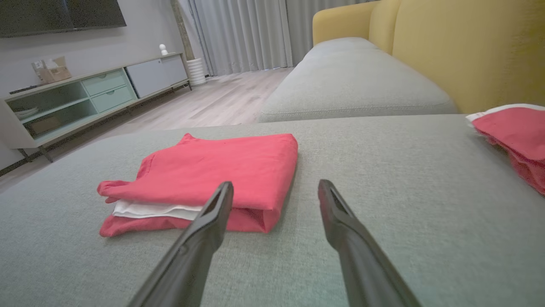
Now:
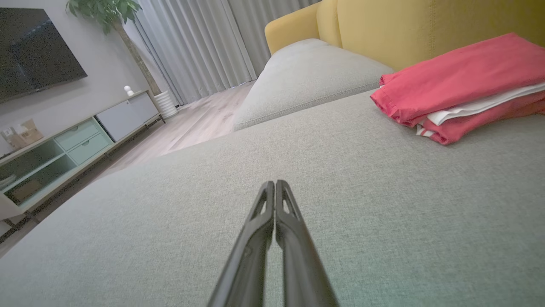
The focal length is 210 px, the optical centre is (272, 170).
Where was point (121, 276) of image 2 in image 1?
[100, 271]
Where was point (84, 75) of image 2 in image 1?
[123, 24]
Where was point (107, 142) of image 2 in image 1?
[131, 96]
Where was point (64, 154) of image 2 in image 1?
[88, 99]
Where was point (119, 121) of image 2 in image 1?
[147, 78]
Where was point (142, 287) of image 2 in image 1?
[118, 295]
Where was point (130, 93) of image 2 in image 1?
[164, 52]
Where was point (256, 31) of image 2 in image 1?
[304, 17]
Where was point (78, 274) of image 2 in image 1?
[58, 249]
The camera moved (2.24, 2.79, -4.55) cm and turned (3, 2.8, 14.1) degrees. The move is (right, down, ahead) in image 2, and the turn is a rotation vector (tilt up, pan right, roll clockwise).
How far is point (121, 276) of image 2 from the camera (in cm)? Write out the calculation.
Match in image 1: (100, 271)
Lens distortion: too large to triangulate
Depth by eye ≈ 22.6 cm
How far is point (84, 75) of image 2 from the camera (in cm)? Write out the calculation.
Match in image 1: (123, 24)
Lens distortion: too large to triangulate
Depth by eye ≈ 227.5 cm
